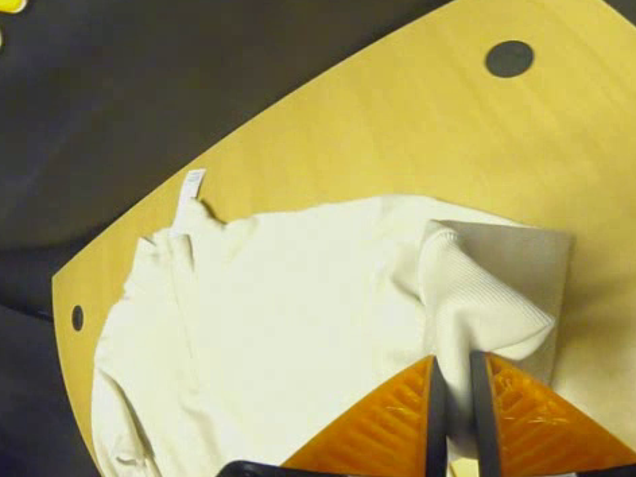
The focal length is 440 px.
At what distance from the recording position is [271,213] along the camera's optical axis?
467 mm

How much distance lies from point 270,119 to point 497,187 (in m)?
0.319

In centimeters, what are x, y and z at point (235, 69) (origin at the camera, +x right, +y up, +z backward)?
(-11.7, 23.1, -50.5)

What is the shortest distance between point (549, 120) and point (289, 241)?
11.21 inches

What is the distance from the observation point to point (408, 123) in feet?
1.369

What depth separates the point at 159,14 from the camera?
1.301 feet

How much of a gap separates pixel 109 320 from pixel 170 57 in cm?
43.4

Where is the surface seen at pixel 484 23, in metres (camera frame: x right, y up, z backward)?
(0.181, 0.285, -0.418)

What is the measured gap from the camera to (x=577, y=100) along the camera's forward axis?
0.333m

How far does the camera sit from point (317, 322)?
1.256ft

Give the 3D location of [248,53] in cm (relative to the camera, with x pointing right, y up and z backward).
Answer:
(-9.9, 24.6, -48.3)

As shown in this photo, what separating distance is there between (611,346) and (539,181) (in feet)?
0.567

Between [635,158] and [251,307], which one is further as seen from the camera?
[251,307]

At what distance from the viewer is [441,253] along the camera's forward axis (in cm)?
15.3

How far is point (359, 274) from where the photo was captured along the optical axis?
14.66 inches

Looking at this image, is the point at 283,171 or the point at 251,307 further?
the point at 283,171

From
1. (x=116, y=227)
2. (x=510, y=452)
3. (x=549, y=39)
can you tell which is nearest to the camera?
(x=510, y=452)

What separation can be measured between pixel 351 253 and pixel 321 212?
6.3cm

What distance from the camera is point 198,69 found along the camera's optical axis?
489mm

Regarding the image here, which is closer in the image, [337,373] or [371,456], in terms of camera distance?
[371,456]

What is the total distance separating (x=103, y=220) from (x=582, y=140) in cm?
75.9

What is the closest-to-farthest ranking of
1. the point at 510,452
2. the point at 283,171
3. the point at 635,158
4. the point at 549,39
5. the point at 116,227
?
the point at 510,452 → the point at 635,158 → the point at 549,39 → the point at 283,171 → the point at 116,227

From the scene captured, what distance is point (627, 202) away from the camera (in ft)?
0.936
